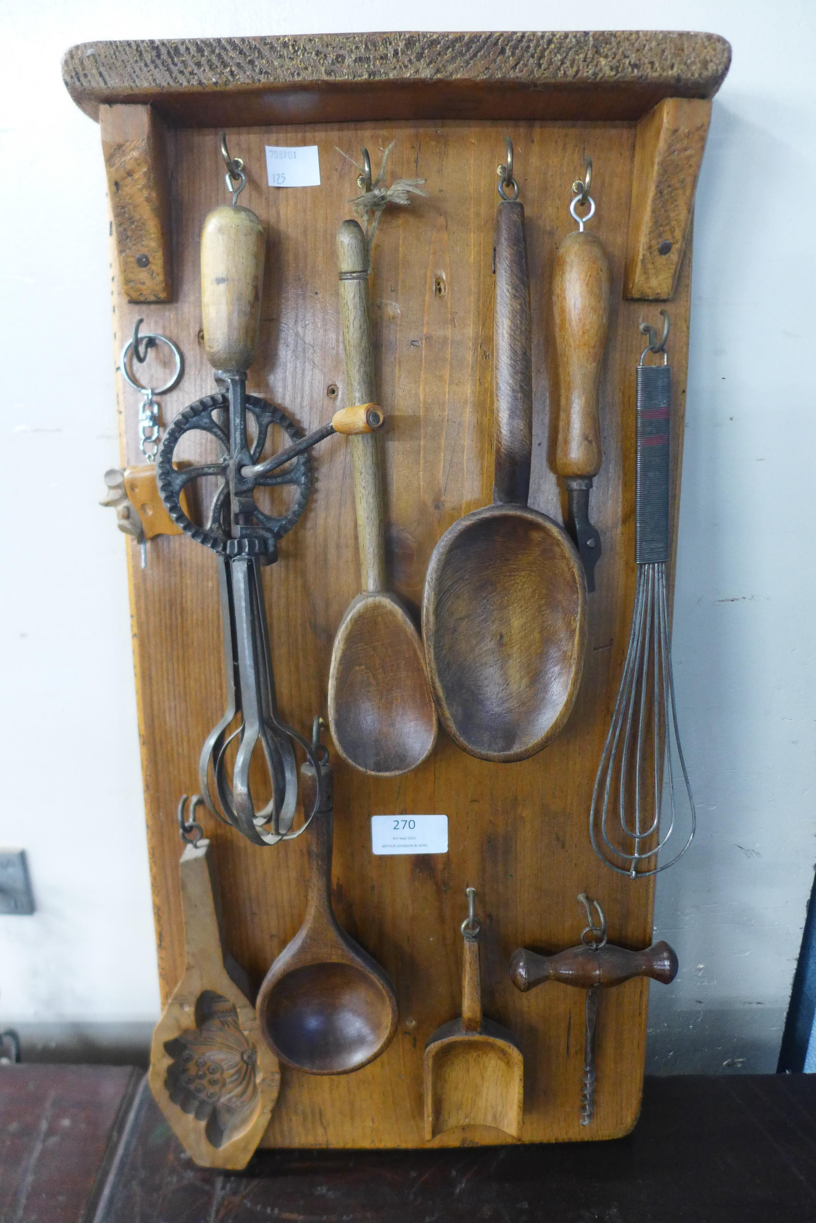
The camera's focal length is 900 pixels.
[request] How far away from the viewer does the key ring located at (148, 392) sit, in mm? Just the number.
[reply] 434
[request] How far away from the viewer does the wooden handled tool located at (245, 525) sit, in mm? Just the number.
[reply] 412
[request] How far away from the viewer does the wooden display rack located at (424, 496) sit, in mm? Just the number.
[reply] 438
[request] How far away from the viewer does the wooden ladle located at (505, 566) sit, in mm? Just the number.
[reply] 425
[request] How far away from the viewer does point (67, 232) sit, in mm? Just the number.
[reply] 465
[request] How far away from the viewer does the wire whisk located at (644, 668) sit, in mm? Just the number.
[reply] 440
